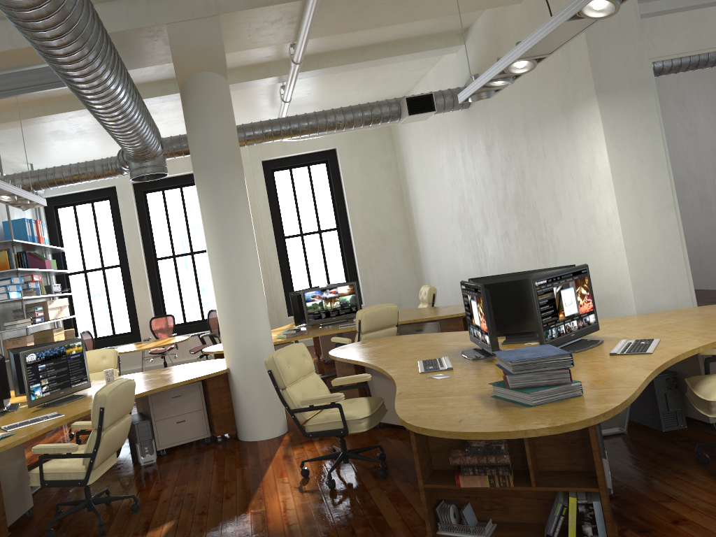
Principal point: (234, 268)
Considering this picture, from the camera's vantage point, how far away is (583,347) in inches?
168

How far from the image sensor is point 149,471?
5713 millimetres

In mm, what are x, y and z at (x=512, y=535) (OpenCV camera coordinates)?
(1412, 1358, 3149)

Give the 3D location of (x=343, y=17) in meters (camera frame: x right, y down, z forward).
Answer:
(1.15, -2.64, 6.51)

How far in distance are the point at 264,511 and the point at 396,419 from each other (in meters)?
1.85

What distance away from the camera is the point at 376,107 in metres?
8.71

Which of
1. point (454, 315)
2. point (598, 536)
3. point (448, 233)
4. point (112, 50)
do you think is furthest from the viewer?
point (448, 233)

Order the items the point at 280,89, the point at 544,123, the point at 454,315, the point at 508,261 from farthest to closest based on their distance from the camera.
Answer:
the point at 280,89 → the point at 508,261 → the point at 454,315 → the point at 544,123

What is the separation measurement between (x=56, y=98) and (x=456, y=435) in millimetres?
7184

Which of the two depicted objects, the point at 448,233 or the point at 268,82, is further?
the point at 448,233

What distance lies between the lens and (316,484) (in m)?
4.64

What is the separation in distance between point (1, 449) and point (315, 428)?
88.0 inches

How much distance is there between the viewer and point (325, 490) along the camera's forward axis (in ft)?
14.7

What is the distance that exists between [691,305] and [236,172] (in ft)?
14.8

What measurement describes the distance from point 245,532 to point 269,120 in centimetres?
611

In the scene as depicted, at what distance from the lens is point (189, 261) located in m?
19.6

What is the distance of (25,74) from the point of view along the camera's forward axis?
6.40 meters

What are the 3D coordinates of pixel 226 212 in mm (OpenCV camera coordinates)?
(-79, -560, 6173)

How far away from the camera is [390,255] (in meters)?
12.8

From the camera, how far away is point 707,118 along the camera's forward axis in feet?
34.6

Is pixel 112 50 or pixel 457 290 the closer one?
pixel 112 50

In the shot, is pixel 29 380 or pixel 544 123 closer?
pixel 29 380

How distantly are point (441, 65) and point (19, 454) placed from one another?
8.17 m
